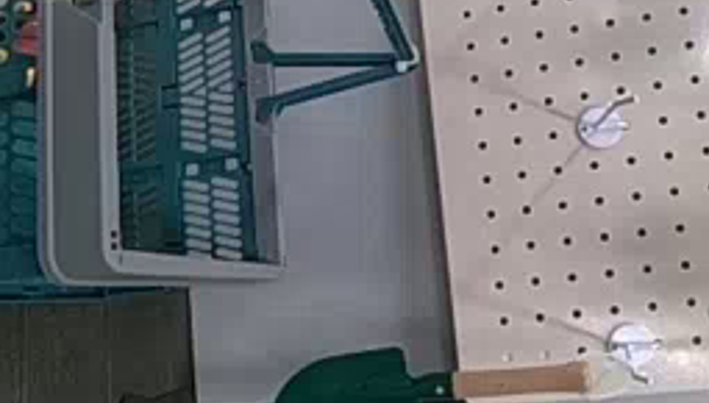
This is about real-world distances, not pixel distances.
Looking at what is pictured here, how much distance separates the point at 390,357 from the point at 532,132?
220 millimetres

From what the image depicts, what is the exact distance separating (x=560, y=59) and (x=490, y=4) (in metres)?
0.08

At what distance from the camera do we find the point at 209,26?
48.0 centimetres

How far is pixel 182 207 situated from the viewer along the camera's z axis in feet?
1.52

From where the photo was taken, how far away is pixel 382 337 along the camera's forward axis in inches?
21.17

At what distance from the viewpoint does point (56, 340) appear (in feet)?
1.47

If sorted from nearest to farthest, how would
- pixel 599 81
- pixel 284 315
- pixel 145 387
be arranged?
pixel 599 81
pixel 145 387
pixel 284 315

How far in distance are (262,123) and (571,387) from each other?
28.3cm

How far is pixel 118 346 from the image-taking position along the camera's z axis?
19.78 inches

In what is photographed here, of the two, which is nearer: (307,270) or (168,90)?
(168,90)

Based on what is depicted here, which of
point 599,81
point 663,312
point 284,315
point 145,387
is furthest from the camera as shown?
point 284,315

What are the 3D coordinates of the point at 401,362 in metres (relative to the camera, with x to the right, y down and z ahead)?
(0.032, 0.108, 0.401)

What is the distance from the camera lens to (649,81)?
18.27 inches

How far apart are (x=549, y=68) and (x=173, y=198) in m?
0.32

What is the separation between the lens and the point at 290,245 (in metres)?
0.57

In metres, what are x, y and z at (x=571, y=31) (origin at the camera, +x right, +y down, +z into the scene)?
(0.181, -0.142, 0.486)

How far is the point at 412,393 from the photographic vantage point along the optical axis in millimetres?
396

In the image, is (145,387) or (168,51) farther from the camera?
(145,387)

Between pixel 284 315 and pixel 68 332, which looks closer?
pixel 68 332

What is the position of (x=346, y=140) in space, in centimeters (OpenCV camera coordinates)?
(-0.6, -5.7, 56.9)

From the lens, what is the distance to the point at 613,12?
47.8 centimetres

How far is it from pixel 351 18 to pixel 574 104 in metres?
0.23

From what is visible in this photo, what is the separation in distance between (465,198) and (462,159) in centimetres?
3.3
